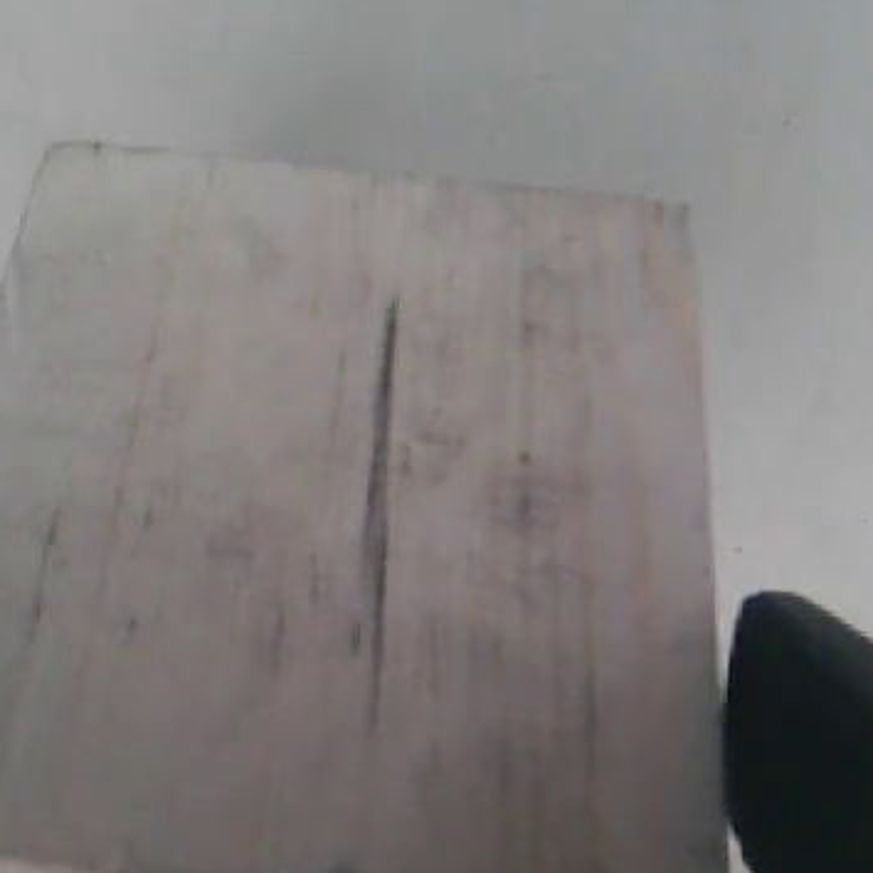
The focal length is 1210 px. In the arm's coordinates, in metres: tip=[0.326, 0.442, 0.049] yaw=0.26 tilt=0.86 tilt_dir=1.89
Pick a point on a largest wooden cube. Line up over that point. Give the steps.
Largest wooden cube: pixel (334, 511)
Where the gripper would land: (299, 661)
Error right in the image: about 0.004 m
Error up in the image: about 0.014 m
Image right, in the arm's axes = (cos(yaw), sin(yaw)) = (cos(0.26), sin(0.26)) = (0.966, 0.257)
Image up, in the arm's axes = (-sin(yaw), cos(yaw)) = (-0.257, 0.966)
Move = error right * image right + error up * image up = 0.004 * (0.966, 0.257) + 0.014 * (-0.257, 0.966) = (0.000, 0.015) m
Goal = tip + move = (0.326, 0.442) + (0.000, 0.015) = (0.326, 0.457) m
Distance to move = sqrt(0.000^2 + 0.015^2) = 0.015 m
Already lined up (within 0.02 m)? 0.015 < 0.02, so yes
